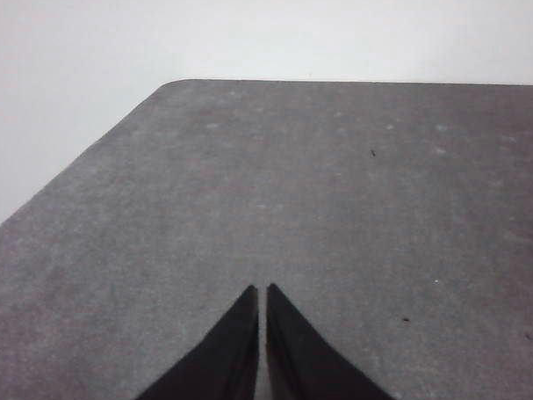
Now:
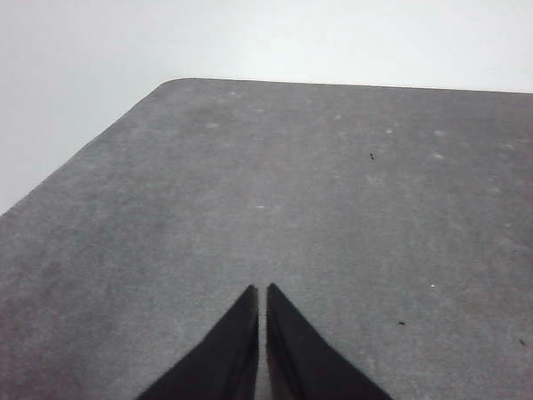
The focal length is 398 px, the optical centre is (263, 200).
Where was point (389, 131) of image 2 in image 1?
[390, 127]
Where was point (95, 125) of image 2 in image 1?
[96, 129]
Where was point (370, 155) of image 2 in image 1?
[372, 151]
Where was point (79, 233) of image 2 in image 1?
[82, 237]
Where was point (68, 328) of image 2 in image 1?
[73, 332]
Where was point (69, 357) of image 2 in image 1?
[74, 360]
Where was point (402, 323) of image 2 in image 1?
[407, 320]
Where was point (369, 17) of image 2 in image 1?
[367, 13]
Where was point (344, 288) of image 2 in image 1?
[348, 286]
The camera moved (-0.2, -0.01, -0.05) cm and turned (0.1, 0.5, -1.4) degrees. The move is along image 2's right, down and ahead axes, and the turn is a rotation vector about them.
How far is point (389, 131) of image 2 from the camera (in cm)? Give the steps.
Match in image 1: (390, 127)
Lens distortion: small
With the camera's turn undone = (390, 127) rotated by (-0.1, -0.5, 1.4) degrees = (388, 131)
Parallax in x = 388 - 389 = -1 px, too small to triangulate
Estimated depth ≈ 52.6 cm
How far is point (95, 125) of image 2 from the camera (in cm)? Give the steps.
Match in image 1: (96, 129)
Lens distortion: small
With the camera's turn undone = (96, 129) rotated by (-0.1, -0.5, 1.4) degrees = (94, 125)
Parallax in x = 94 - 95 = -1 px, too small to triangulate
Estimated depth ≈ 77.0 cm
